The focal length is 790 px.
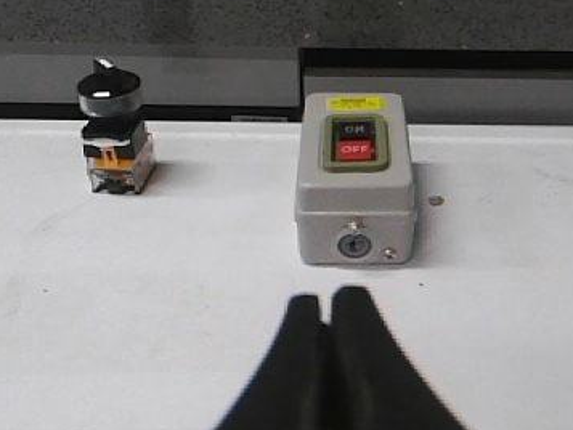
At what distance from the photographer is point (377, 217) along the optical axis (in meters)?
0.377

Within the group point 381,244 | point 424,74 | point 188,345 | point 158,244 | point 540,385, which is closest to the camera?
point 540,385

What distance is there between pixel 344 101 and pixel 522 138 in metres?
0.134

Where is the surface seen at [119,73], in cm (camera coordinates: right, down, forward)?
(-9.3, -7.9, 44.1)

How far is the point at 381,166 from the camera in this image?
38.0 cm

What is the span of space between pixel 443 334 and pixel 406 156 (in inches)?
3.51

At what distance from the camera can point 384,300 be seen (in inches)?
14.84

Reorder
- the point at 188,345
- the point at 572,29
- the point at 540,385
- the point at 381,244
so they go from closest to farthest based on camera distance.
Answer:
the point at 540,385 → the point at 188,345 → the point at 381,244 → the point at 572,29

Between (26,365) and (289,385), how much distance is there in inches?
11.50

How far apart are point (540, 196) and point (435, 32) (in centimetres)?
11.7

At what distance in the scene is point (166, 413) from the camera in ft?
1.082

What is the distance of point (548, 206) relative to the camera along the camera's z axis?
17.13 inches

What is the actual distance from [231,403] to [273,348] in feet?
0.804

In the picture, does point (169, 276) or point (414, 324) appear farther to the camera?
point (169, 276)

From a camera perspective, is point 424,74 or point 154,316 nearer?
point 154,316

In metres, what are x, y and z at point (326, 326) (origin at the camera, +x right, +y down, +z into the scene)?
(0.005, 0.014, 0.101)

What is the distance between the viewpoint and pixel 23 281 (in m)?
0.399

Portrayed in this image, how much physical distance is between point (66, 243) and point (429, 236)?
190mm

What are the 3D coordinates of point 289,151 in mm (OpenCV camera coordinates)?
(2, -40, 496)

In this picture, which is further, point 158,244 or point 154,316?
point 158,244

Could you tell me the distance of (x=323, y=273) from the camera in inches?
15.57

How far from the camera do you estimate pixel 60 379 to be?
1.136ft

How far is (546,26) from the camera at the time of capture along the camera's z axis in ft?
1.512
